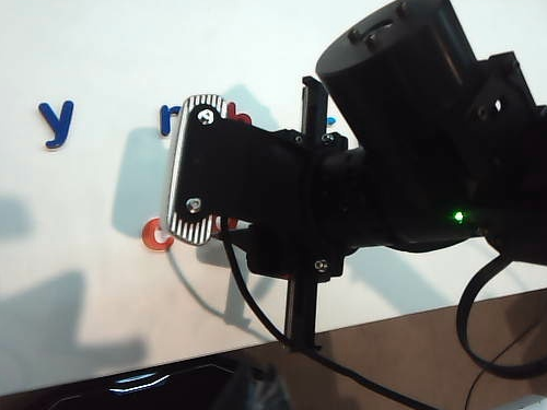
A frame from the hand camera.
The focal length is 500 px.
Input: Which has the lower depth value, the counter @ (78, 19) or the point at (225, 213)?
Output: point at (225, 213)
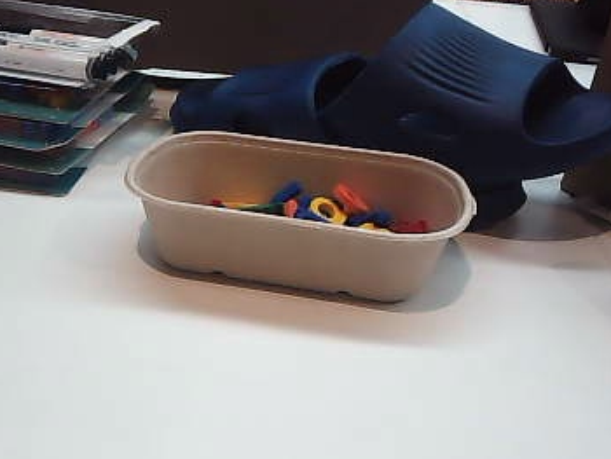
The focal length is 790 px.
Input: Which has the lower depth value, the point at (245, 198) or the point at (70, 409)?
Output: point at (70, 409)
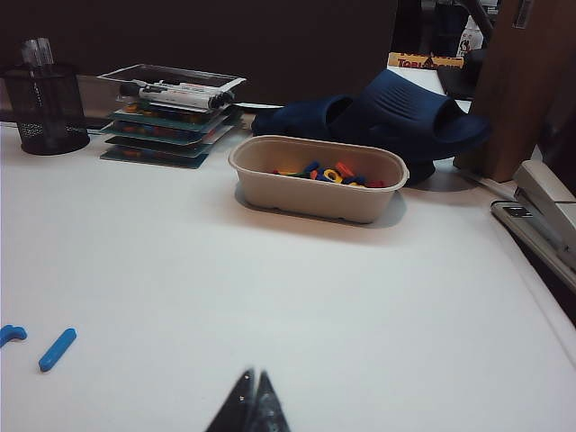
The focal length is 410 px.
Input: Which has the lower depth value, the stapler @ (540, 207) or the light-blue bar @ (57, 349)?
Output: light-blue bar
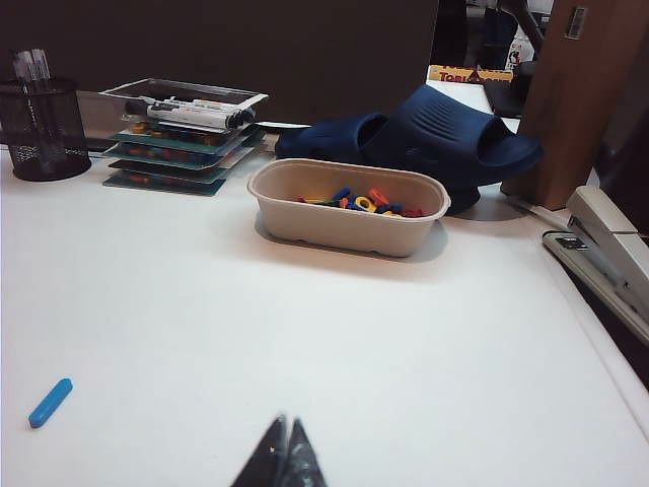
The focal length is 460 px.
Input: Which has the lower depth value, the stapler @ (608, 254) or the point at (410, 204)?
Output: stapler @ (608, 254)
